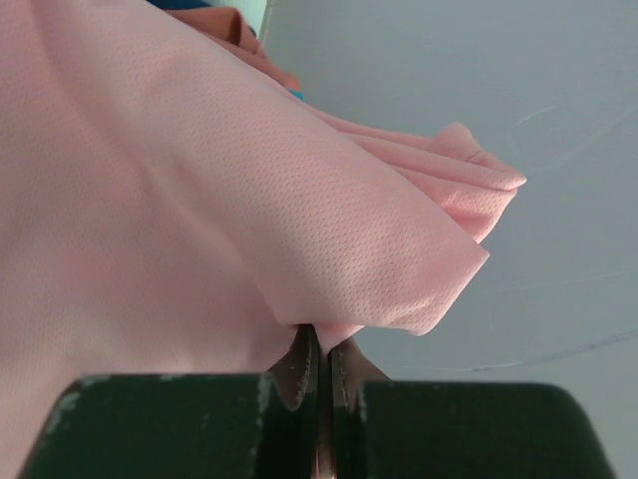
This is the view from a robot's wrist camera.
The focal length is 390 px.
**How far is the surface at 526,313 from where the picture was taken?
1. 0.154 meters
2. 0.251 meters
3. 0.095 meters**
2

**Could you tell me how far apart the surface at 526,313 and the surface at 550,77 really are?
1. 0.148 meters
2. 0.316 meters
3. 0.033 meters
4. 0.069 meters**
1

**Please report the distance between the lens and the surface at 537,58.
1. 0.140 meters
2. 0.363 meters
3. 0.087 meters
4. 0.225 meters**
4

**farther from camera: the surface at 170,274 than the surface at 556,38?
1. No
2. Yes**
1

**Give the depth of the surface at 600,371 relative to the camera.
1. 0.134 meters
2. 0.229 meters**
2

**Estimate the true distance between the surface at 556,38 and the surface at 170,274.
1. 0.057 meters
2. 0.247 meters
3. 0.027 meters
4. 0.119 meters**
2

**How far from the camera would you say the surface at 550,77 is?
1. 0.224 meters
2. 0.150 meters**
1

**What is the direct line distance between the surface at 537,58 and the surface at 600,371?
1. 0.111 meters
2. 0.194 meters**
2

